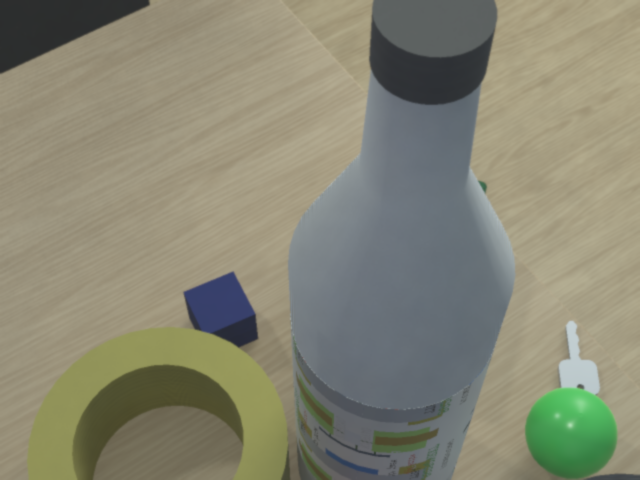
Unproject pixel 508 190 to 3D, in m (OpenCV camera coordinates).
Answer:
(0.290, -0.076, 1.552)

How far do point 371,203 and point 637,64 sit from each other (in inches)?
59.83

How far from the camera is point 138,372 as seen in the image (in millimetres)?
471

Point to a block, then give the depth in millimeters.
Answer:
[222, 310], 507 millimeters

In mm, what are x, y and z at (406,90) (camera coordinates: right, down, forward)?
(21, -36, 245)

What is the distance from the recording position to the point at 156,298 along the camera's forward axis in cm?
54.3

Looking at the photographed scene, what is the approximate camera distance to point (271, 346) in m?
0.53

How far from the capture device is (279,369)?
0.52m

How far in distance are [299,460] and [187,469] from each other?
6.0 cm

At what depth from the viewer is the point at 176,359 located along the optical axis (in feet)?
1.54

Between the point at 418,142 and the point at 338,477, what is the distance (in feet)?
0.67

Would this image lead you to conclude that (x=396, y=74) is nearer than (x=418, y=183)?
Yes

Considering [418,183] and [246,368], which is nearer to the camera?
[418,183]

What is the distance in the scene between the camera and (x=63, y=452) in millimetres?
446

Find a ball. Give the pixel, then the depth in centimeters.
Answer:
(571, 433), 45.9 centimeters

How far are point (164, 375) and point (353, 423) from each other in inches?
5.56

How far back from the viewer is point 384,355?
0.32 metres

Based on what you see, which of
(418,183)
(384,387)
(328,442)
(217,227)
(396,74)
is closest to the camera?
(396,74)

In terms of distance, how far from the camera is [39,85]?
0.62 metres
